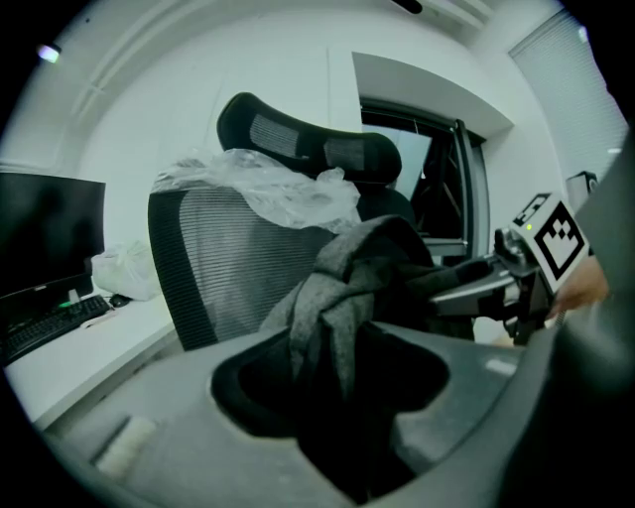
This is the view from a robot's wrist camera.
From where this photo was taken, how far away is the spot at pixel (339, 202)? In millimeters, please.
247mm
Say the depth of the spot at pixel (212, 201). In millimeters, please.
165mm
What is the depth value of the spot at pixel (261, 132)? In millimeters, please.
203mm
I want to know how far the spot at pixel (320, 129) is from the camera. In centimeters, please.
29.1cm
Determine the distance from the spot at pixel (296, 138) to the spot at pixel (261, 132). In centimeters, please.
7.5cm
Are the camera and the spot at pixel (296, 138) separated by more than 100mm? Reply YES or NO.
YES
